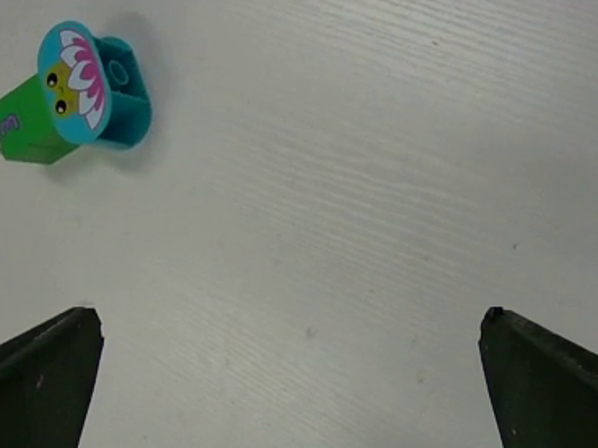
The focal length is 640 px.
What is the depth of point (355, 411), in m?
0.284
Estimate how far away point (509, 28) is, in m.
0.255
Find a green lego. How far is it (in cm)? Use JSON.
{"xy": [23, 125], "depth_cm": 32.5}
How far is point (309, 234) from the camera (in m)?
0.293
